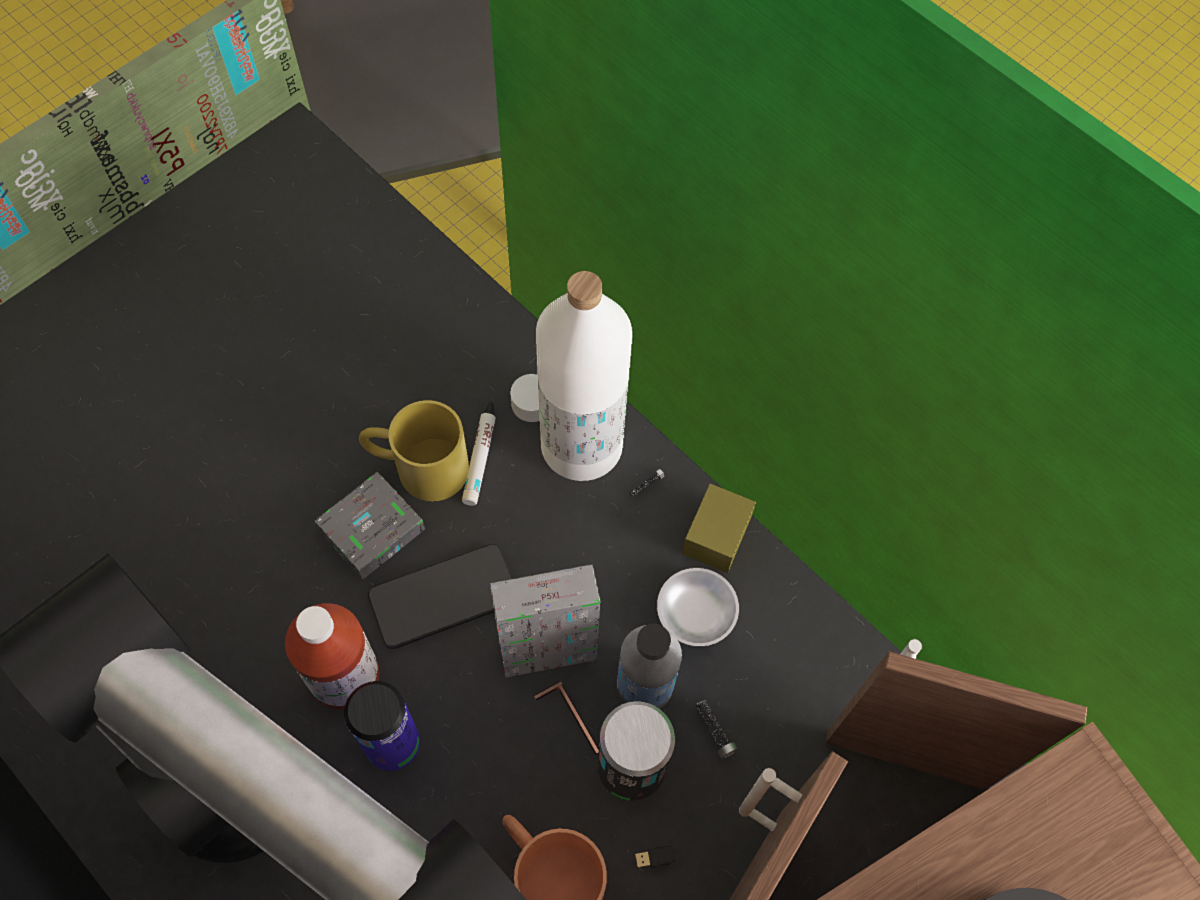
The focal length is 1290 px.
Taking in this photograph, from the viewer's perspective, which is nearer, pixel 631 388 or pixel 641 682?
pixel 641 682

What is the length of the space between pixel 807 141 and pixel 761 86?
0.259 ft

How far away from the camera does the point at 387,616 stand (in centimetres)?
128.8

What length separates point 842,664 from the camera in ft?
4.21

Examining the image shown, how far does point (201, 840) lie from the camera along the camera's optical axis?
109.5cm

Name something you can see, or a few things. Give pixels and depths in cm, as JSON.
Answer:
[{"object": "box", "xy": [369, 525], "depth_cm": 130.9}, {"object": "mug", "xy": [424, 444], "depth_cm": 137.6}]

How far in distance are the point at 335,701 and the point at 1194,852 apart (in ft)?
4.23

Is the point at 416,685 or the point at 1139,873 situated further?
the point at 416,685

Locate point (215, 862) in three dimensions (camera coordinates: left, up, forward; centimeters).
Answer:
(35.5, -38.1, 118.7)

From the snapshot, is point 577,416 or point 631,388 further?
point 631,388

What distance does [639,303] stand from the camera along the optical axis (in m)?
2.02

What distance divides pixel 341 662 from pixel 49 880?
0.941ft

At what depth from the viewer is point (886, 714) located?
1.11m

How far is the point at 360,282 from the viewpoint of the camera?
1.47 meters

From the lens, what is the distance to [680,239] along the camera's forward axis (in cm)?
178.3

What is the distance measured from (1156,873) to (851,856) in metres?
0.32

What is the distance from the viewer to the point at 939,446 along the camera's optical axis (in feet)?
5.34

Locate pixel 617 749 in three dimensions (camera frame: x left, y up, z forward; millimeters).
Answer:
(-15, -261, 1122)
